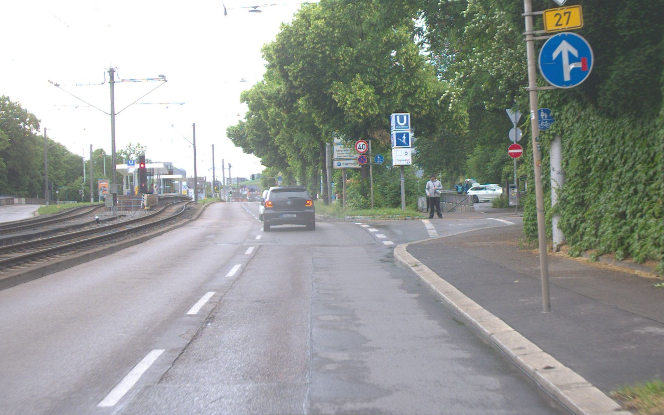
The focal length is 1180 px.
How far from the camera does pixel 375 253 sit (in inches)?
1052

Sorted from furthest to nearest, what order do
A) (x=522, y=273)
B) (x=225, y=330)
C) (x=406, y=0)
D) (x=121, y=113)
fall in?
1. (x=121, y=113)
2. (x=406, y=0)
3. (x=522, y=273)
4. (x=225, y=330)

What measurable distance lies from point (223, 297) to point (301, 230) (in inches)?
794

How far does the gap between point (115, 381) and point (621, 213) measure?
35.5 feet

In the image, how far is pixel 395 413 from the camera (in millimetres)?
8247

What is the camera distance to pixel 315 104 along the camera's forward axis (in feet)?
208

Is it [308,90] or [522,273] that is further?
[308,90]

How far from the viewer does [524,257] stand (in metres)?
21.8

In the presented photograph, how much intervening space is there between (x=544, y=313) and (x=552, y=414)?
508cm

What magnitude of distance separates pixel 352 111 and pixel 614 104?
3755cm

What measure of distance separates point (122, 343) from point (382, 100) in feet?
133

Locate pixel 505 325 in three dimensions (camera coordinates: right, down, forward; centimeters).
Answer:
(186, 129, 1254)

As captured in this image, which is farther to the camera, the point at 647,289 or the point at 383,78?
the point at 383,78

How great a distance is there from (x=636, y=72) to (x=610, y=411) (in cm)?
898

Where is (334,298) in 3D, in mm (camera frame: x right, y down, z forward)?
(63, 1341, 16800)

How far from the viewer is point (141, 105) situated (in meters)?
62.9

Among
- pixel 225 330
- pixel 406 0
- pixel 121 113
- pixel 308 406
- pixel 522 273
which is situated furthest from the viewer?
pixel 121 113

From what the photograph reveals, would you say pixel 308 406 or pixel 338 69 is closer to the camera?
pixel 308 406

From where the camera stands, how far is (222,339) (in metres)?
12.1

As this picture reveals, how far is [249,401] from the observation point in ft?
28.6

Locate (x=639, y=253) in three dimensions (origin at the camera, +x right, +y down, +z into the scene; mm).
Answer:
(4669, 751, 17846)

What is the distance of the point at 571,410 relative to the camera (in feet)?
27.1

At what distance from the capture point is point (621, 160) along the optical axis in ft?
61.5
